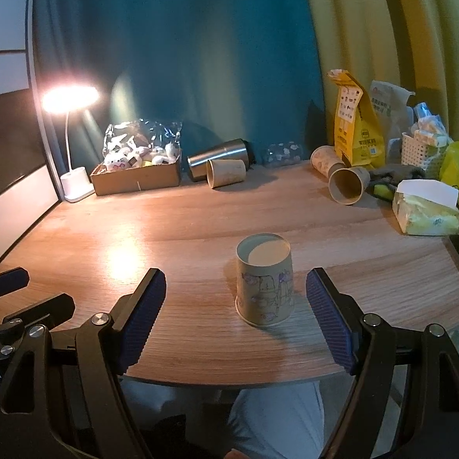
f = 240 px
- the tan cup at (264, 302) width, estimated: 5.5 centimetres
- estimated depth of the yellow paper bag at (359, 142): 48.1 centimetres
